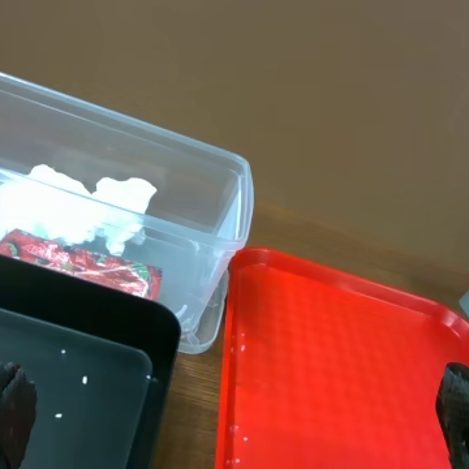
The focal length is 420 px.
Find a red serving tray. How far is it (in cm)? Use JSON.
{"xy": [341, 344], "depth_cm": 39.9}
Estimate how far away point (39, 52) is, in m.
0.542
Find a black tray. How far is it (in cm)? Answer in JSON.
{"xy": [46, 312], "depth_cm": 30.1}
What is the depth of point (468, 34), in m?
0.520
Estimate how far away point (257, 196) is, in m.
0.629
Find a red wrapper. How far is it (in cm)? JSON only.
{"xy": [72, 265], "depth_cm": 31.4}
